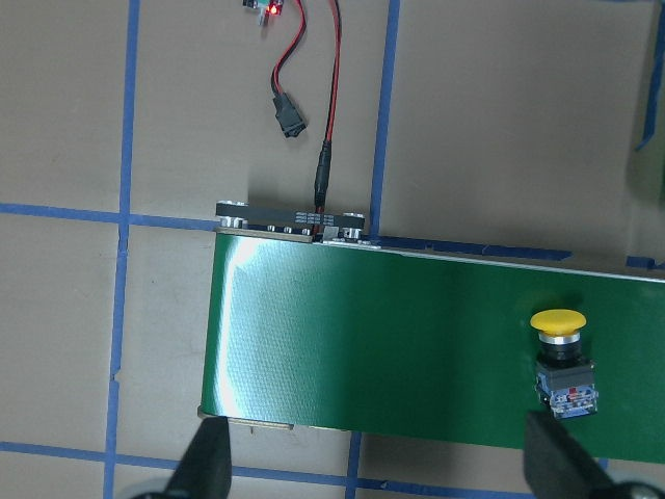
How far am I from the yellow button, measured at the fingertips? Roughly 0.262 m
